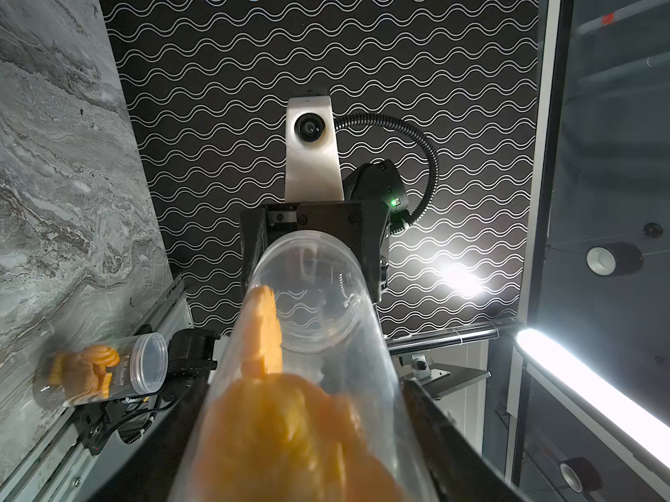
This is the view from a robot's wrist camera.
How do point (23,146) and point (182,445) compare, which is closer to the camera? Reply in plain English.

Point (182,445) is closer to the camera.

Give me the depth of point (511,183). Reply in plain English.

Looks like 0.75 m.

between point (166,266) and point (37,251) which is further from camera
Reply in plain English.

My answer is point (166,266).

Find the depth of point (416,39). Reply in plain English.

Point (416,39) sits about 0.63 m away.

